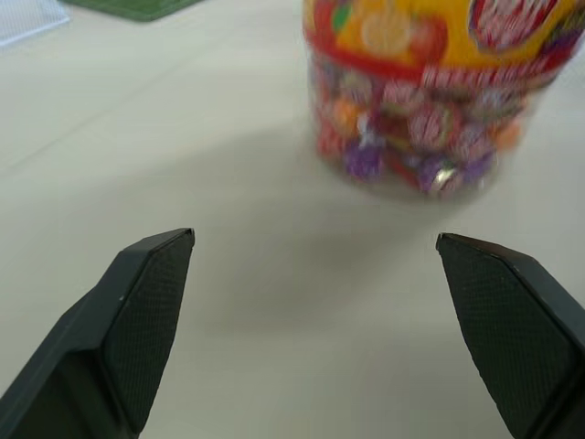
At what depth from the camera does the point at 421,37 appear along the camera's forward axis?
0.144 metres

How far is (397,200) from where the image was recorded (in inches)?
8.24

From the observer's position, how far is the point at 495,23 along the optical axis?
0.131 metres

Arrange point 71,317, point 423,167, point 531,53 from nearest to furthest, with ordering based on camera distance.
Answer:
point 71,317, point 531,53, point 423,167

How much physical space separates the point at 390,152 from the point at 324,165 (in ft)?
0.161

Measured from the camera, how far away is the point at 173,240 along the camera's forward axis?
3.38 inches

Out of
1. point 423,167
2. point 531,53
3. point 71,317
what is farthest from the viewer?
point 423,167

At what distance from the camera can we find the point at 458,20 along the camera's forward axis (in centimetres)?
13.4

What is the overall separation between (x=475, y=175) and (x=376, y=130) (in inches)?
2.42

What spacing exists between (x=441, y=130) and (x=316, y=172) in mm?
80

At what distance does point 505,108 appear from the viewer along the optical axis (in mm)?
161

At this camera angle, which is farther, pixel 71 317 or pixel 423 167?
pixel 423 167

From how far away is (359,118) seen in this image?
0.622 feet

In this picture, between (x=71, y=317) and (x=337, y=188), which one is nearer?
(x=71, y=317)

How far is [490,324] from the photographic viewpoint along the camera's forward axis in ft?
0.249

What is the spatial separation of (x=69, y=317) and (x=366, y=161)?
0.173 metres

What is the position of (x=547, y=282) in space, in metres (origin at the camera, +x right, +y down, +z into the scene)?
(0.049, 0.012, 0.068)

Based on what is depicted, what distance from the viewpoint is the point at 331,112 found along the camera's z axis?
0.200m

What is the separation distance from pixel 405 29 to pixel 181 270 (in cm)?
12.8

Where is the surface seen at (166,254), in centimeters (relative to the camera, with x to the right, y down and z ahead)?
(-2.8, 0.8, 8.1)

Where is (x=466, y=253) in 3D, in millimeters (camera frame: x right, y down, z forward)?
(42, 8, 87)

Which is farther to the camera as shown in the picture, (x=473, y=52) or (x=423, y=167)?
(x=423, y=167)

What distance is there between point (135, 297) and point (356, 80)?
149 millimetres
